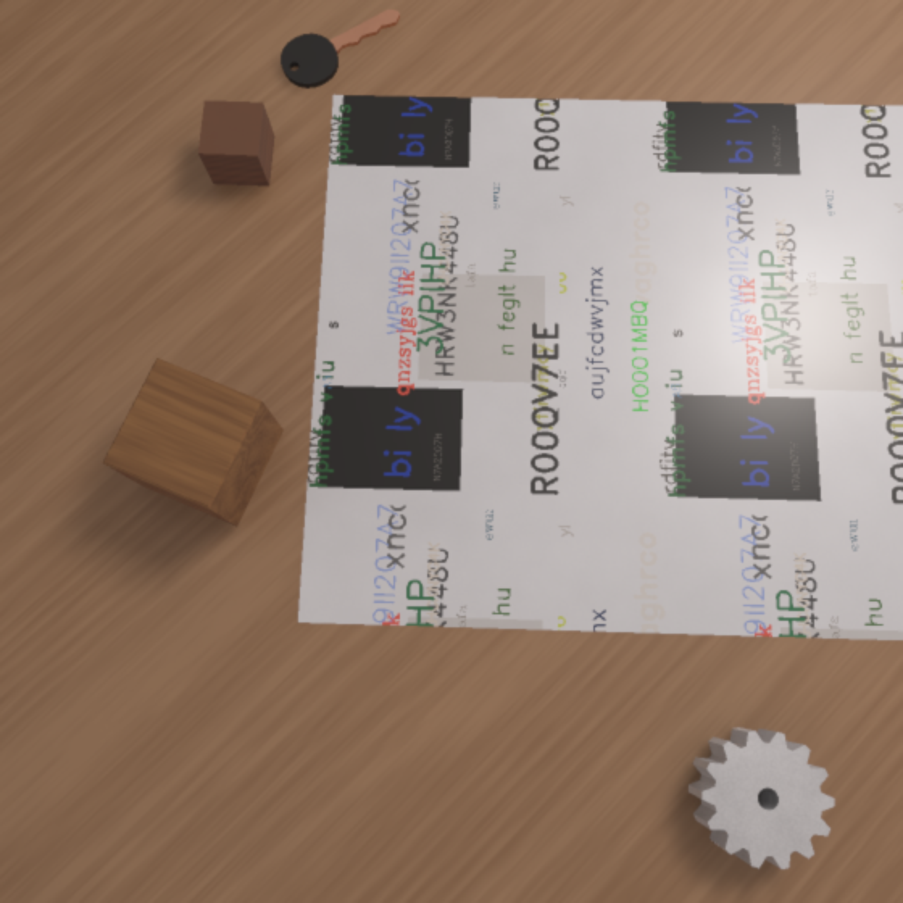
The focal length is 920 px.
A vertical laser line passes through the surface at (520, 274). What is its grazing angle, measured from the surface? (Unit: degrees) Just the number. 90
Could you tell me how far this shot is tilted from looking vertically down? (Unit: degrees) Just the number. 13
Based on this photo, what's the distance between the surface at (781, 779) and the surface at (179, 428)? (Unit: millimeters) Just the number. 224
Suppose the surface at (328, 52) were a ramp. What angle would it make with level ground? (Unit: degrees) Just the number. 3
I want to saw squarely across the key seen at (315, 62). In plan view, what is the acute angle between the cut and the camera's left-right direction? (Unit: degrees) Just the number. 70
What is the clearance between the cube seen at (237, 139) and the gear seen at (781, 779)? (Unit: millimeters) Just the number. 263
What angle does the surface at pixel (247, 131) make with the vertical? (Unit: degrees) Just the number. 90
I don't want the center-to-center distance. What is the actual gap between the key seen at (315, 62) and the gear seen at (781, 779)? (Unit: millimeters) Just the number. 290
